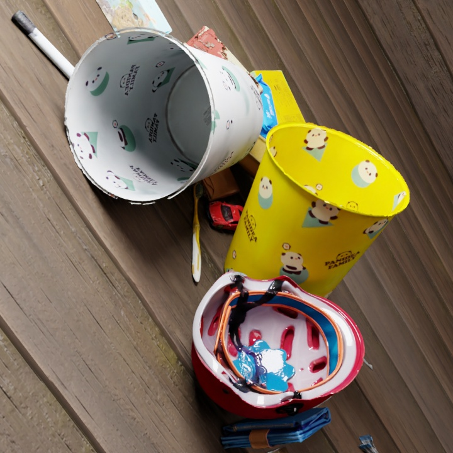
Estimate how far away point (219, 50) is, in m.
1.071
